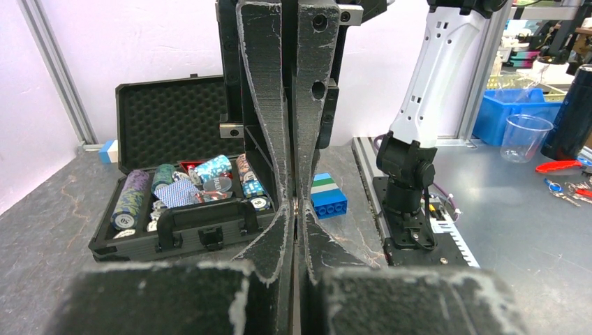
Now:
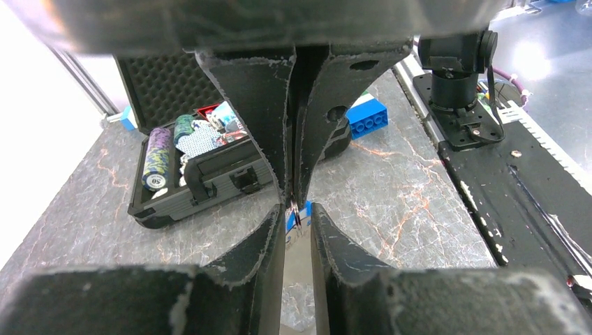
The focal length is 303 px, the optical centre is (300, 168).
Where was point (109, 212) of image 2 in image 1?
[61, 241]
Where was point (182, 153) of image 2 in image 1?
[156, 199]
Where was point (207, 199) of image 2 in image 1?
[171, 249]
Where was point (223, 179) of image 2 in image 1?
[191, 232]
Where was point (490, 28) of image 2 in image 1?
[438, 151]
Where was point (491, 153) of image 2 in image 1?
[425, 257]
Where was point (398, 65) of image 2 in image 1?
[363, 163]
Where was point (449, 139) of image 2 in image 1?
[393, 237]
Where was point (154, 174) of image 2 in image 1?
[125, 214]
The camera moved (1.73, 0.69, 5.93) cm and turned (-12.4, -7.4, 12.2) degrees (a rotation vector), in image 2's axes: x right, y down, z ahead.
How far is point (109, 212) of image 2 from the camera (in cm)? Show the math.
Match in image 1: (61, 241)
Lens distortion: small
Corrected for the turn = (61, 241) rotated by (12.4, 7.4, -12.2) degrees = (138, 210)
Shift in x = 138 - 109 = 29 px
Pixels from centre = 138 - 300 = -162 px
Depth = (focal length × move right - pixels from centre × move ahead) / shift = (303 × 1.73 - (-162) × 5.93) / 29 = (524.19 - (-960.66)) / 29 = 1484.85 / 29 = 51.2 cm
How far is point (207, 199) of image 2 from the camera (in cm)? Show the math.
Match in image 1: (171, 249)
Lens distortion: small
Corrected for the turn = (171, 249) rotated by (12.4, 7.4, -12.2) degrees = (230, 199)
Shift in x = 230 - 207 = 23 px
Pixels from centre = 230 - 300 = -70 px
Depth = (focal length × move right - pixels from centre × move ahead) / shift = (303 × 1.73 - (-70) × 5.93) / 23 = (524.19 - (-415.1)) / 23 = 939.29 / 23 = 40.8 cm
